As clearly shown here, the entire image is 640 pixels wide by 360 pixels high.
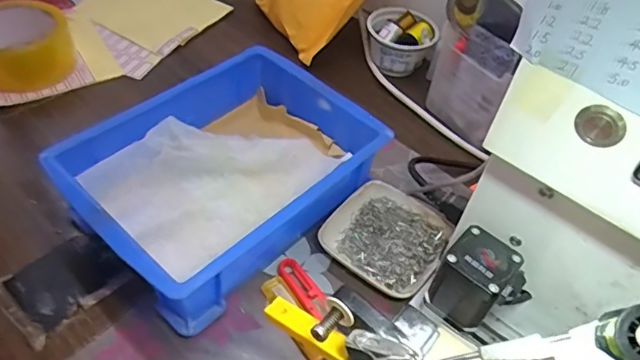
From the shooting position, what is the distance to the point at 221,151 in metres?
0.492

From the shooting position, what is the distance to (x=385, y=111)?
0.592 metres

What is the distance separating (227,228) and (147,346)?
12.4 cm

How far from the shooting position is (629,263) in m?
0.307

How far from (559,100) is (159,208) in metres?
0.335

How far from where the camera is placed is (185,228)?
445mm

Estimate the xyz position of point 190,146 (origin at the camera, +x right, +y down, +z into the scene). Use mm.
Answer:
(-119, -31, 478)

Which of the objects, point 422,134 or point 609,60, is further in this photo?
point 422,134

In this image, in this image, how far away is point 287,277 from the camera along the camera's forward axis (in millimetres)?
439

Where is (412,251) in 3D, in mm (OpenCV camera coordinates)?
(80, 62, 446)

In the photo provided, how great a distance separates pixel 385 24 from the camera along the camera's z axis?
0.623 meters

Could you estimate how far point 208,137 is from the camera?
19.74 inches

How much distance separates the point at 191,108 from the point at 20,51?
21.3cm

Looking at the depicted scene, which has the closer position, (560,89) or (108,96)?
(560,89)

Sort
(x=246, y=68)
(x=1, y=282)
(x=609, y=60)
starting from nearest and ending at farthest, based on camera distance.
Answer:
(x=609, y=60) → (x=1, y=282) → (x=246, y=68)

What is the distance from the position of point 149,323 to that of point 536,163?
0.305 meters

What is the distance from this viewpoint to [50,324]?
15.56 inches

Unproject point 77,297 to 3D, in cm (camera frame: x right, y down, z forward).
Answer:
(-19.2, 9.3, 41.0)

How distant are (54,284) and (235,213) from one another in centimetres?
15.8

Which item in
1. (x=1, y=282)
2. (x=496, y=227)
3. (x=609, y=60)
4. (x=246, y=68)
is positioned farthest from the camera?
(x=246, y=68)

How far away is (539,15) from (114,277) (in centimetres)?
36.3

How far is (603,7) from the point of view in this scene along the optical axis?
0.205 m

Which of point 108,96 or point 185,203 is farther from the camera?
point 108,96
